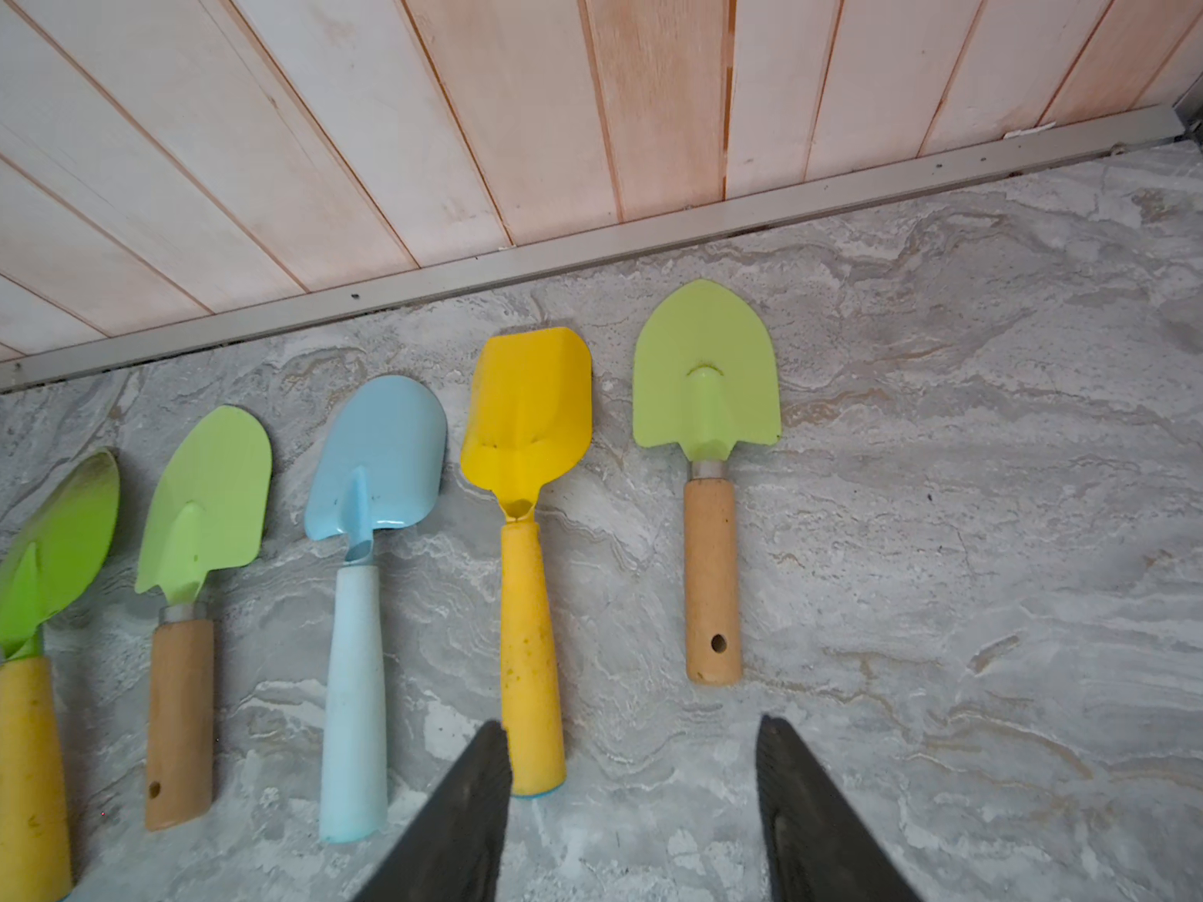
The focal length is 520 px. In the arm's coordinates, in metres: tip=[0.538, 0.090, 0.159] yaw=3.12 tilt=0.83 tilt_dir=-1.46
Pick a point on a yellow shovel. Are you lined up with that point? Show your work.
Yellow shovel: pixel (527, 437)
Going straight down, the gripper lands at: (686, 699)
Offset right in the image ≈ -0.068 m
Offset up in the image ≈ 0.104 m
Image right, in the arm's axes = (cos(yaw), sin(yaw)) = (cos(3.12), sin(3.12)) = (-1.000, 0.022)
Image up, in the arm's axes = (-sin(yaw), cos(yaw)) = (-0.022, -1.000)
Move = offset right × image right + offset up × image up = -0.068 × (-1.000, 0.022) + 0.104 × (-0.022, -1.000) = (0.066, -0.105) m
Target = tip + move = (0.538, 0.090) + (0.066, -0.105) = (0.604, -0.015) m
Distance to move = √(0.066² + (-0.105)²) = 0.124 m
Lined up (within 0.02 m)? 0.124 ≥ 0.02, so no
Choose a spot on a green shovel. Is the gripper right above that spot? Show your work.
Green shovel: pixel (707, 402)
Going straight down, the gripper lands at: (686, 699)
Offset right in the image ≈ 0.014 m
Offset up in the image ≈ 0.123 m
Image right, in the arm's axes = (cos(yaw), sin(yaw)) = (cos(3.12), sin(3.12)) = (-1.000, 0.022)
Image up, in the arm's axes = (-sin(yaw), cos(yaw)) = (-0.022, -1.000)
Move = offset right × image right + offset up × image up = 0.014 × (-1.000, 0.022) + 0.123 × (-0.022, -1.000) = (-0.017, -0.123) m
Target = tip + move = (0.538, 0.090) + (-0.017, -0.123) = (0.521, -0.033) m
Distance to move = √((-0.017)² + (-0.123)²) = 0.124 m
Lined up (within 0.02 m)? 0.124 ≥ 0.02, so no
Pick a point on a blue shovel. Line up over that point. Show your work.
Blue shovel: pixel (378, 473)
Going straight down, the gripper lands at: (686, 699)
Offset right in the image ≈ -0.144 m
Offset up in the image ≈ 0.094 m
Image right, in the arm's axes = (cos(yaw), sin(yaw)) = (cos(3.12), sin(3.12)) = (-1.000, 0.022)
Image up, in the arm's axes = (-sin(yaw), cos(yaw)) = (-0.022, -1.000)
Move = offset right × image right + offset up × image up = -0.144 × (-1.000, 0.022) + 0.094 × (-0.022, -1.000) = (0.142, -0.097) m
Target = tip + move = (0.538, 0.090) + (0.142, -0.097) = (0.680, -0.007) m
Distance to move = √(0.142² + (-0.097)²) = 0.172 m
Lined up before moving (within 0.02 m)? 0.172 ≥ 0.02, so no
